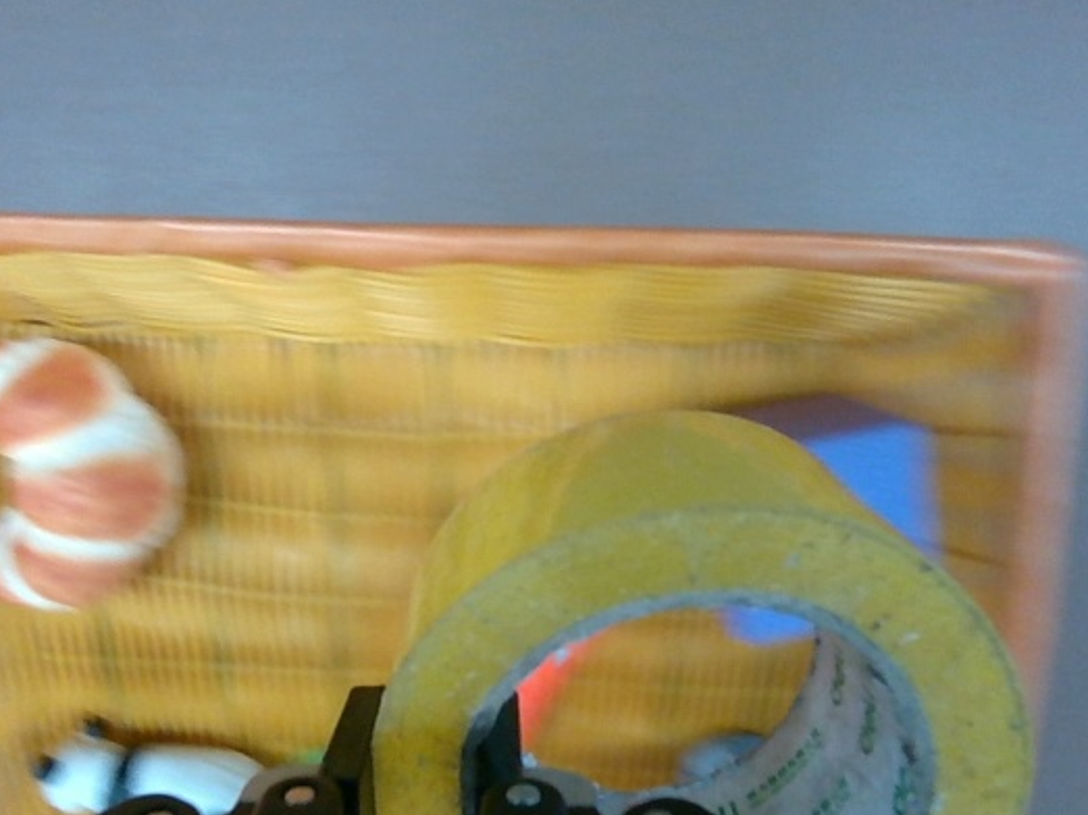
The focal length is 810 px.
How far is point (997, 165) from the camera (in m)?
0.279
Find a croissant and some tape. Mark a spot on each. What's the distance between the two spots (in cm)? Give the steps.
Croissant: pixel (92, 472), depth ≈ 26.2 cm
Tape: pixel (887, 786), depth ≈ 14.5 cm
Offset in the image plane ≈ 20.8 cm
Depth offset = 26.2 − 14.5 = 11.7 cm
Total distance = √(offset in the image plane² + depth offset²) = √(20.8² + 11.7²) = 23.9 cm
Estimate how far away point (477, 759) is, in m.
0.135
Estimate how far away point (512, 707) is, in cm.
15.1
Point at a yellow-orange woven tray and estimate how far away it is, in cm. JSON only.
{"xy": [342, 375], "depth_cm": 30.1}
